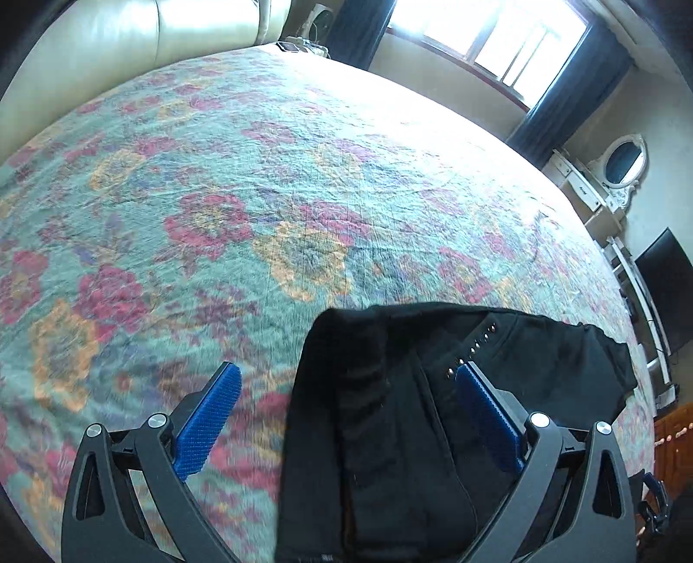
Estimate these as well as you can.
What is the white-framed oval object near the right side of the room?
It is a mirror.
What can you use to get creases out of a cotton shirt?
A hot iron or a steamer.
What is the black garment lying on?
The black garment is lying on a bed with a floral cover.
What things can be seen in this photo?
There is a bed with a floral cover, a black garment, a padded headboard, a window with dark curtains, an oval mirror, white furniture, a black screen and gripper jaws with blue pads.
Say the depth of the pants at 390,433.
5.5 inches
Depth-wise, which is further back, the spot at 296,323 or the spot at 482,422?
the spot at 296,323
